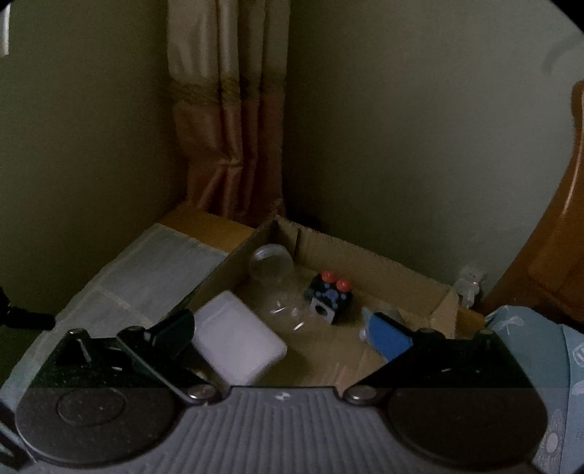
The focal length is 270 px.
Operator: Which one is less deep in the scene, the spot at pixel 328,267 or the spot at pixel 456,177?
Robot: the spot at pixel 328,267
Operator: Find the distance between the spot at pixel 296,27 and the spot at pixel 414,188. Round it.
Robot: 55 centimetres
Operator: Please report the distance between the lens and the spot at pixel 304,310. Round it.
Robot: 31 centimetres
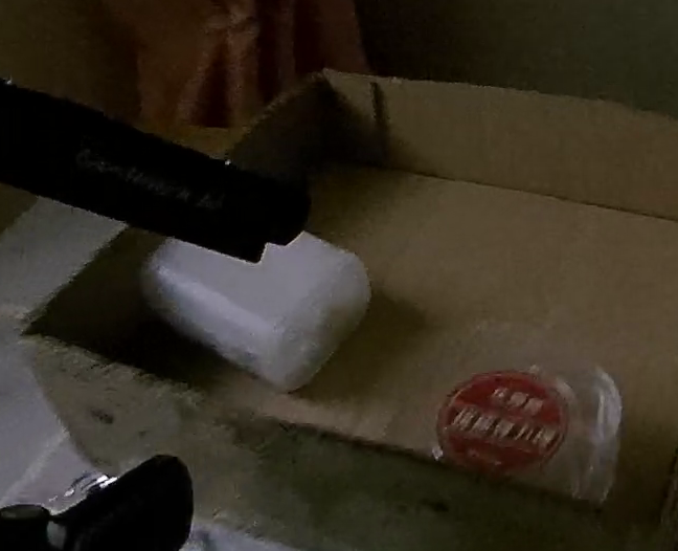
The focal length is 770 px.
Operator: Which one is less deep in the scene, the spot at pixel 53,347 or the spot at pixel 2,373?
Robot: the spot at pixel 53,347
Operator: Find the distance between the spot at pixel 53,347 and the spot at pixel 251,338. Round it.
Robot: 8 centimetres
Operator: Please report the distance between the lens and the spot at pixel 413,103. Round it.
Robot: 43 centimetres
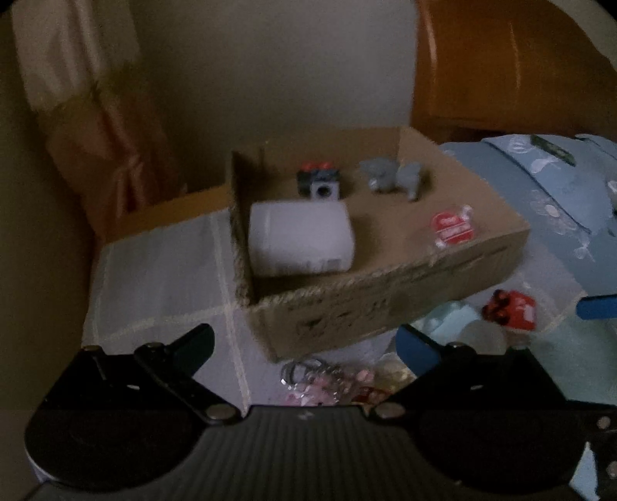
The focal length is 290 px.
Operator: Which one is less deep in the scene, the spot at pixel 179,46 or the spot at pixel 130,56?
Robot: the spot at pixel 130,56
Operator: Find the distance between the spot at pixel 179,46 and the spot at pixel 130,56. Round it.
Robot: 22 centimetres
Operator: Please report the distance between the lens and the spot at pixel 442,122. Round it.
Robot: 65 centimetres
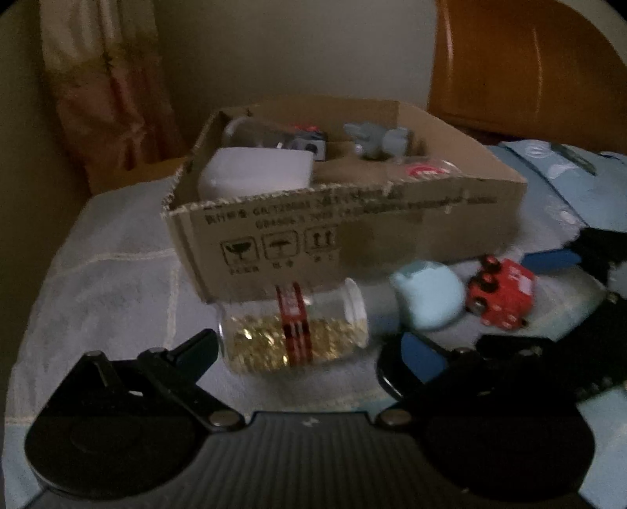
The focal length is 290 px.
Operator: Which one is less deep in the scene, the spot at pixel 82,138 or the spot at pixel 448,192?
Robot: the spot at pixel 448,192
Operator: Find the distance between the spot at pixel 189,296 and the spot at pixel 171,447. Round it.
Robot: 16 centimetres
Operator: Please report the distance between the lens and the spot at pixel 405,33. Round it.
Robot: 61 centimetres
